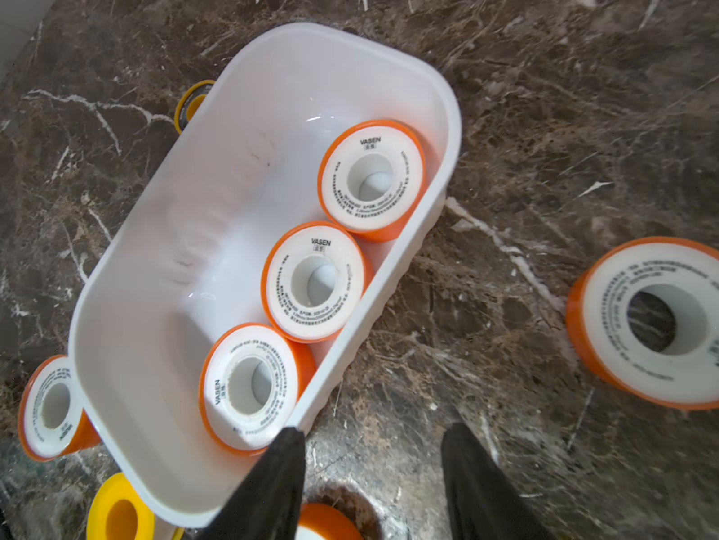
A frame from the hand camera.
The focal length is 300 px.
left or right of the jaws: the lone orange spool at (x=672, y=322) right
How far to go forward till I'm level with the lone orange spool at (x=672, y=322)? 6.7 cm
